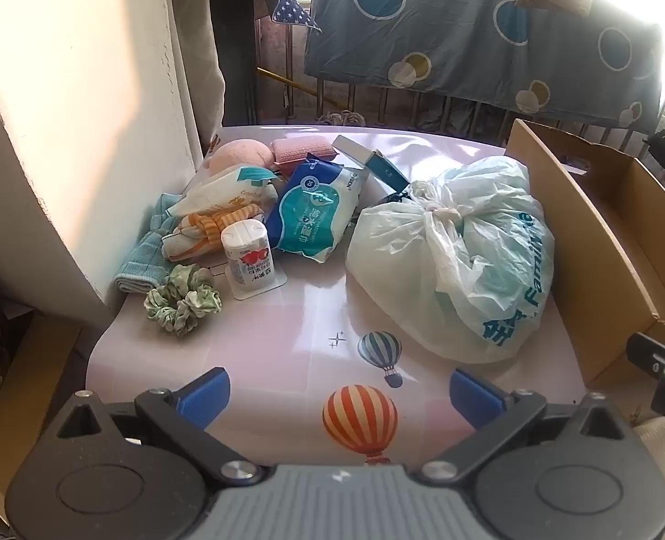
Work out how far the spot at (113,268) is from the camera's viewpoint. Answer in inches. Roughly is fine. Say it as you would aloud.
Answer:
Fourteen inches.
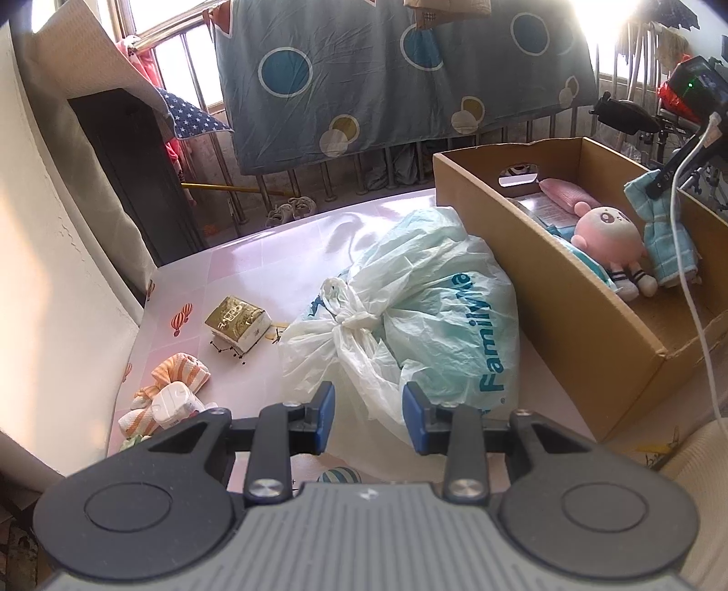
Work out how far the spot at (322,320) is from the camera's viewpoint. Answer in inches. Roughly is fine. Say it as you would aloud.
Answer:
Eleven inches.
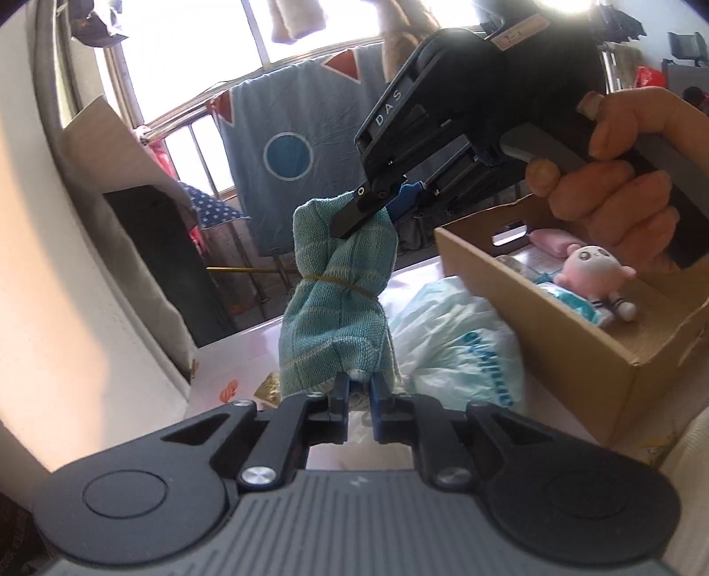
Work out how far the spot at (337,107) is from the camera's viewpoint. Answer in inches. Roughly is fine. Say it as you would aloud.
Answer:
Fifty-one inches.
